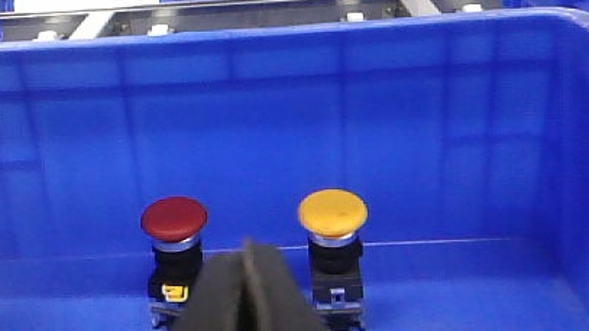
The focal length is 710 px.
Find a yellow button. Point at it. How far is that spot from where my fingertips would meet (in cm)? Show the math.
Where the fingertips would meet: pixel (244, 301), depth ≈ 11.7 cm
Yellow button: pixel (329, 211), depth ≈ 38.9 cm
Forward = object depth − fingertip depth = 38.9 − 11.7 = 27.2 cm
Right of the fingertips ≈ 4.8 cm
Down from the fingertips ≈ 2.4 cm
Distance = √(forward² + right² + down²) = √(27.2² + 4.8² + 2.4²) = 27.7 cm
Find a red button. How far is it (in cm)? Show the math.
Location: (171, 218)
Edge pixels: (141, 219), (206, 219)
Apparent size = 206 − 141 = 65 px
Actual size ≈ 3.7 cm
Distance from the camera = focal length × actual size ÷ apparent size = 710 × 3.7 ÷ 65 = 40.4 cm
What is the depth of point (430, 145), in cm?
44.9
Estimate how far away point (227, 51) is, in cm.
43.1
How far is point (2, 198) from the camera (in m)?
0.475
